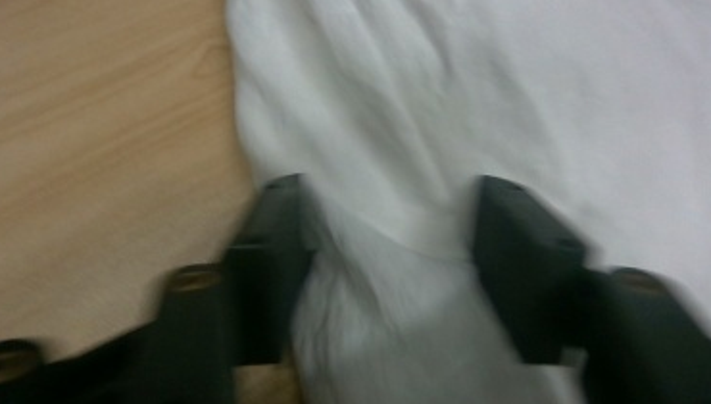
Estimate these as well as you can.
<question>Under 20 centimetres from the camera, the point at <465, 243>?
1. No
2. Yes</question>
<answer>2</answer>
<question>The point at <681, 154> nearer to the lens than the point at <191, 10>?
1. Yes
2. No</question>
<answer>1</answer>
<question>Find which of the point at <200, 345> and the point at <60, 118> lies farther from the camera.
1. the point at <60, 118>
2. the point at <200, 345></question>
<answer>1</answer>
